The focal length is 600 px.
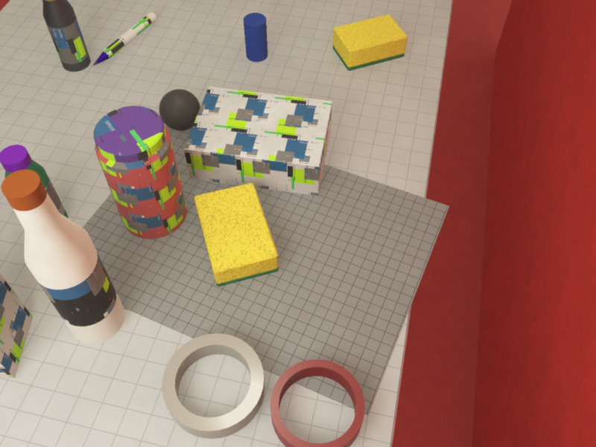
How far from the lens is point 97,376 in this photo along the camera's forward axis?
62.4 cm

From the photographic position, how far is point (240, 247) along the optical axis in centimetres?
67.9

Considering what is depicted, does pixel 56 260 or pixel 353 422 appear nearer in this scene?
pixel 56 260

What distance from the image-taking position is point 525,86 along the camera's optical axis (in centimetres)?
142.1

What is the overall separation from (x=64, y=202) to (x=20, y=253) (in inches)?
3.39

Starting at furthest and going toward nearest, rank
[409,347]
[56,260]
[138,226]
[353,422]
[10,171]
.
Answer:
[409,347]
[138,226]
[10,171]
[353,422]
[56,260]

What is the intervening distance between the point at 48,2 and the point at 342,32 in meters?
0.425

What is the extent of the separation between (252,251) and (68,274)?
8.20 inches

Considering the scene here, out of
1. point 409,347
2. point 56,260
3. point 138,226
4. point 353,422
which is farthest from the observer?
point 409,347

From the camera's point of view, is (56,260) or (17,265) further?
(17,265)

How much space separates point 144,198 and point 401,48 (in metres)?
0.487

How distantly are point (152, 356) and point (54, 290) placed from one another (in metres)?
0.135

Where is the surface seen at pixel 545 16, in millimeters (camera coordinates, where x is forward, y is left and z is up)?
(1344, -558, 466)

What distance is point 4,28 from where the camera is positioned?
98.1cm

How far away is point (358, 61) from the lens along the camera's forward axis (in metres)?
0.909

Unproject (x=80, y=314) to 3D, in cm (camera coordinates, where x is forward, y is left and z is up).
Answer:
(59.4, 21.7, -9.1)

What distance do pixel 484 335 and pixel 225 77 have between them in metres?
0.842

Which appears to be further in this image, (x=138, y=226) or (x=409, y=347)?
(x=409, y=347)

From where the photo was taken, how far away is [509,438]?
100.0cm

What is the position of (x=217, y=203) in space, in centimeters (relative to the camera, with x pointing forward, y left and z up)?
(71.7, 9.6, 2.4)

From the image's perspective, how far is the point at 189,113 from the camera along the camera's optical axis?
2.632ft

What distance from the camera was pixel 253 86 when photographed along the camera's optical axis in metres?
0.897

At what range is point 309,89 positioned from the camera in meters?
0.893
